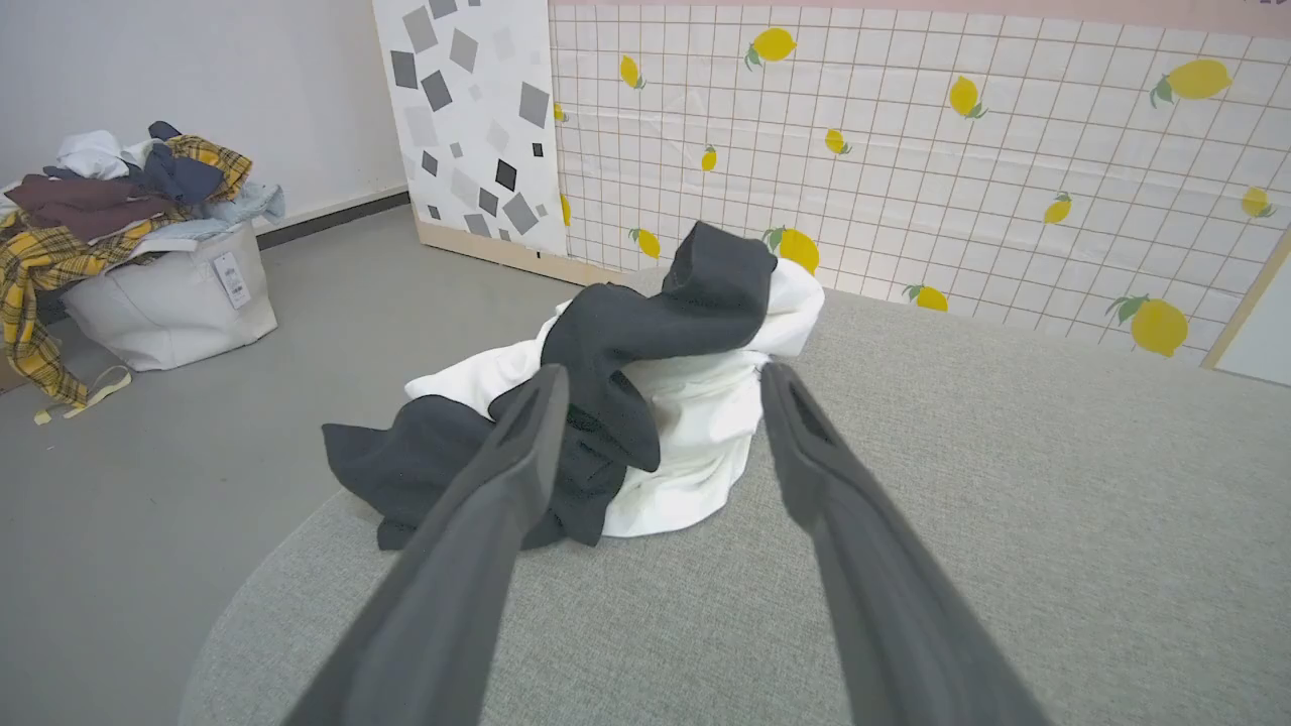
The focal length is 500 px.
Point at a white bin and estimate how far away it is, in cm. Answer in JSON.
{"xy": [154, 311], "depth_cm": 97.9}
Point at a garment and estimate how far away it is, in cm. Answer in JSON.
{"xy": [616, 329], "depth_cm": 20.9}
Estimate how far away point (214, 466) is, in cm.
80.9
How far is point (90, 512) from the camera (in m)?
0.722
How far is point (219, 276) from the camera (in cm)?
103.1
